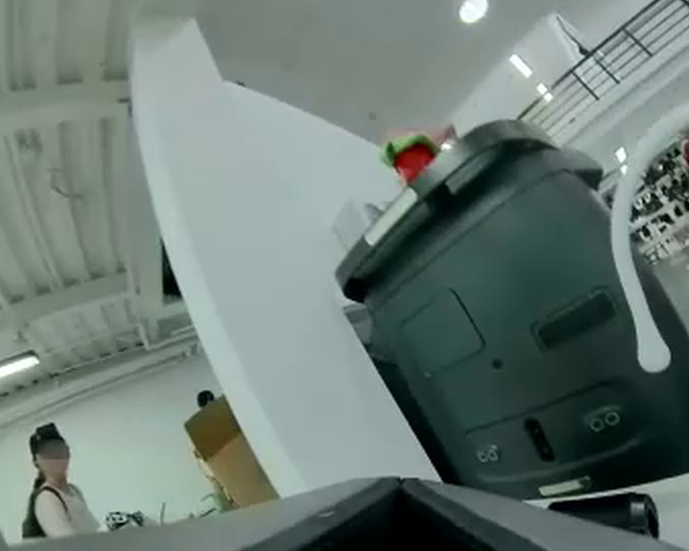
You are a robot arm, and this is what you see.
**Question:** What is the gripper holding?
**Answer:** Nothing that can be seen

**Question:** Taking depth into account, what's the distance between the point at 381,86 and the point at 527,226 (feet)? A rough figure will do.
**Answer:** 18 feet.

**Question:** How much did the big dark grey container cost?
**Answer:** The photo doesn't show what the container cost, so I can't tell.

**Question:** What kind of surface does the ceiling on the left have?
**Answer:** Ridged, with beams across it

**Question:** Can you tell if the point at 474,383 is more than 0.9 feet away from the camera?
**Answer:** Yes.

